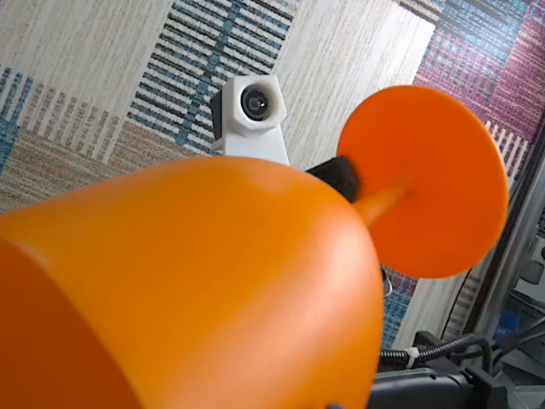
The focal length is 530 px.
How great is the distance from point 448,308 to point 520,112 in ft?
1.013

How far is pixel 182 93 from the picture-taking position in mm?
725

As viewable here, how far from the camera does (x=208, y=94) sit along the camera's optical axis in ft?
2.405

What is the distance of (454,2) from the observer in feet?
2.548

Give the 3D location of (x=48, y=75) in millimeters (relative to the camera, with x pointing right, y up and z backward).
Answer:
(-299, 162, -692)

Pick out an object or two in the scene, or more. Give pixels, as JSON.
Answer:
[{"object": "orange wine glass", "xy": [174, 328]}]

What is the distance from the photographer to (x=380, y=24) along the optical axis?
0.759 m

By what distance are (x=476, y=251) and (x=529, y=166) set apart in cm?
72.3

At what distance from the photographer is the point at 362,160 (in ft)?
0.755

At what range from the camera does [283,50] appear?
0.739 m

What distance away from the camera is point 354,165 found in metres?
0.233

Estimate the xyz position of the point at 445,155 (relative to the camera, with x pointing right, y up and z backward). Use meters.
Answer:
(0.066, 0.019, -0.205)

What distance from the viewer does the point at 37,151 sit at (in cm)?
70.8
